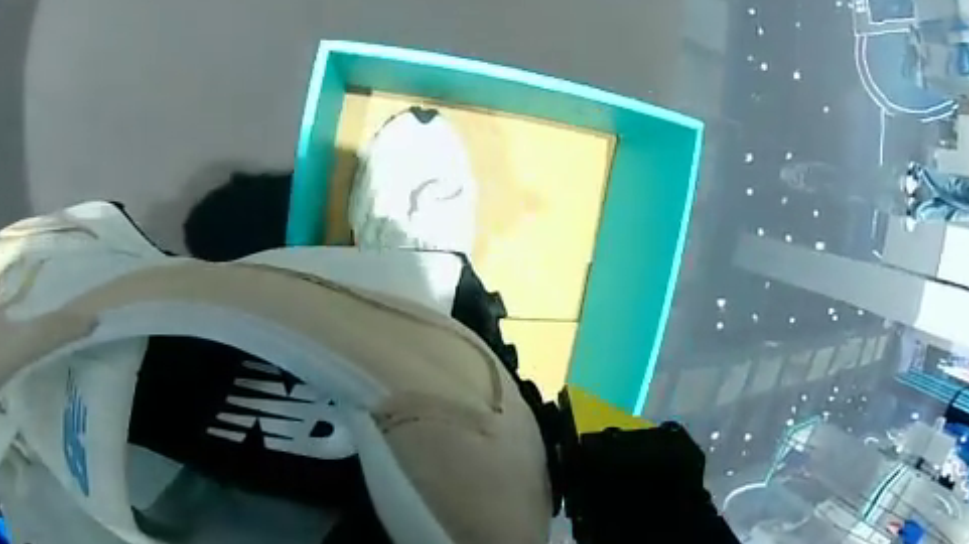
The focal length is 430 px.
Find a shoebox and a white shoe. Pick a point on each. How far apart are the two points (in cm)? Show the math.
Shoebox: pixel (585, 172), depth ~ 44.7 cm
White shoe: pixel (413, 194), depth ~ 32.1 cm
Offset in the image plane ~ 15.2 cm
Depth offset = 44.7 - 32.1 = 12.6 cm
Distance = sqrt(offset in the image plane**2 + depth offset**2) = sqrt(15.2**2 + 12.6**2) = 19.7 cm
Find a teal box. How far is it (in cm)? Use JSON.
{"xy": [661, 142], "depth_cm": 37.7}
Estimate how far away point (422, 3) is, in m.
0.366
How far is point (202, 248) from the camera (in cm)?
33.0
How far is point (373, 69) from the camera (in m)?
0.277
